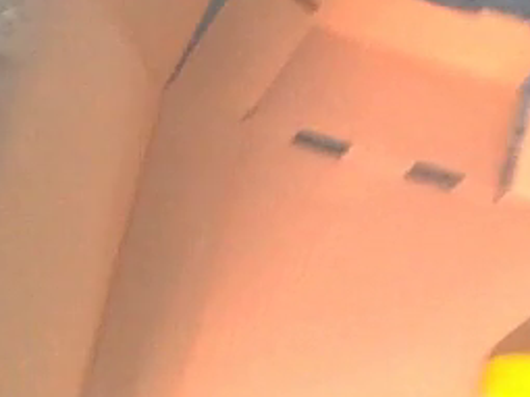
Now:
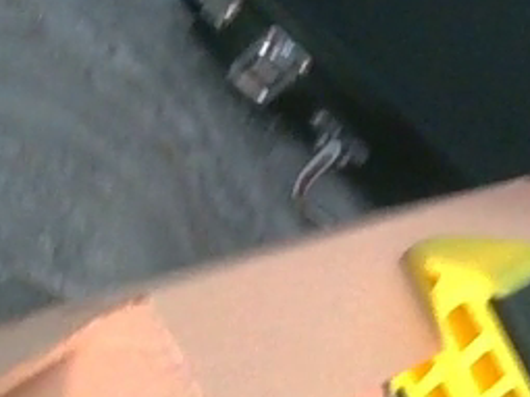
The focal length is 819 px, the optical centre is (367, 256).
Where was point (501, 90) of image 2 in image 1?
hidden
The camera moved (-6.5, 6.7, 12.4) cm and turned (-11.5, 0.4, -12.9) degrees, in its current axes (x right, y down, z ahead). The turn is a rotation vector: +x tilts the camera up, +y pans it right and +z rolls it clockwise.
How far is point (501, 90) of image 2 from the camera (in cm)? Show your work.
In image 1: hidden, so can't triangulate
Depth by eye ≈ 43.7 cm
